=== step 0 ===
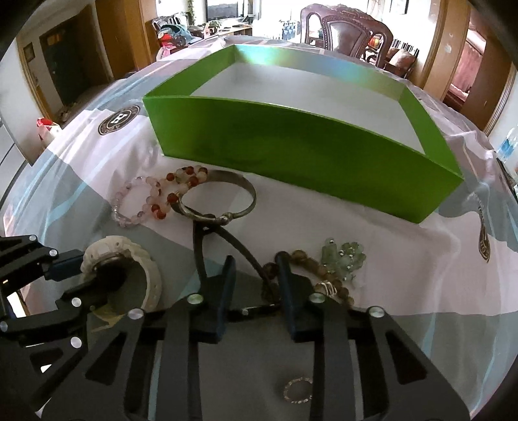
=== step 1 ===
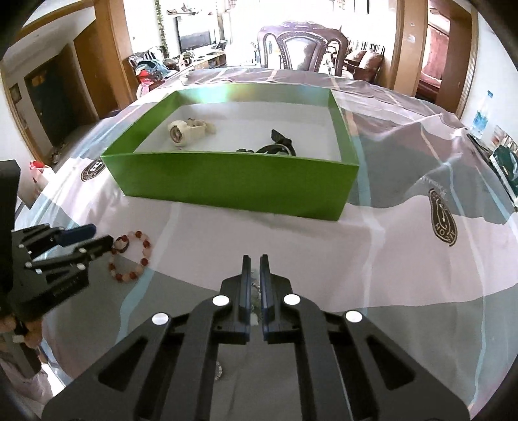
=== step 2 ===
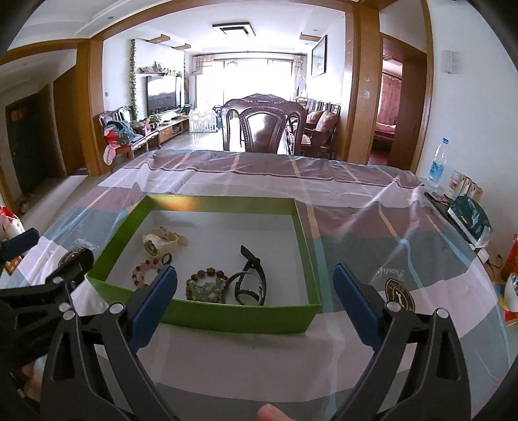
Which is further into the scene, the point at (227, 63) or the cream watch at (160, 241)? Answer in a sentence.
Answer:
Between the point at (227, 63) and the cream watch at (160, 241), the object deeper in the scene is the point at (227, 63).
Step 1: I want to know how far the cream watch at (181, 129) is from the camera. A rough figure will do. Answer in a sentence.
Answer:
From the look of it, the cream watch at (181, 129) is 27 centimeters from the camera.
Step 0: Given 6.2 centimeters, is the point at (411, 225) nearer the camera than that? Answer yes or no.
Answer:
no
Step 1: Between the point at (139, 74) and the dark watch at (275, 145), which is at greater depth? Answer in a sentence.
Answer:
Out of the point at (139, 74) and the dark watch at (275, 145), the one further from the camera is the point at (139, 74).
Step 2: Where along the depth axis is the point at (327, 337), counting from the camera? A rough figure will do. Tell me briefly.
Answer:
The depth of the point at (327, 337) is 20 centimeters.
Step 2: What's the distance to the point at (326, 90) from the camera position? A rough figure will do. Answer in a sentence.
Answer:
The picture puts the point at (326, 90) at a depth of 290 centimeters.
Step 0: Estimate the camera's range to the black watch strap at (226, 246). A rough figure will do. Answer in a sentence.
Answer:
Relative to the camera, the black watch strap at (226, 246) sits at a depth of 15 centimeters.
